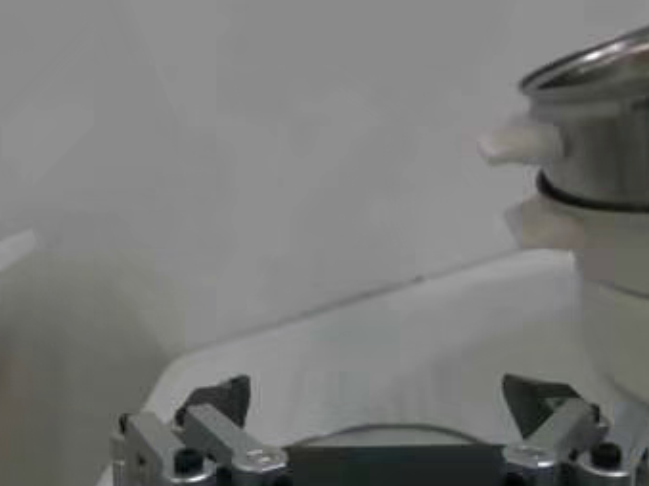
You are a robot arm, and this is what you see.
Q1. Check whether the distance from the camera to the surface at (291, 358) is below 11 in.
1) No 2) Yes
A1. 1) No

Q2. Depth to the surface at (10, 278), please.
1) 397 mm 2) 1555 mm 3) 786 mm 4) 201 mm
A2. 3) 786 mm

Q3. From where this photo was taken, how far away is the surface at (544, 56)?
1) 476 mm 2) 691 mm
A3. 2) 691 mm

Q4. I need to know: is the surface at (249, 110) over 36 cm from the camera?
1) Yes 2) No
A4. 1) Yes

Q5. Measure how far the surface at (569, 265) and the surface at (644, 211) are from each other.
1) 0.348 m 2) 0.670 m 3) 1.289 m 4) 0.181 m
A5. 1) 0.348 m

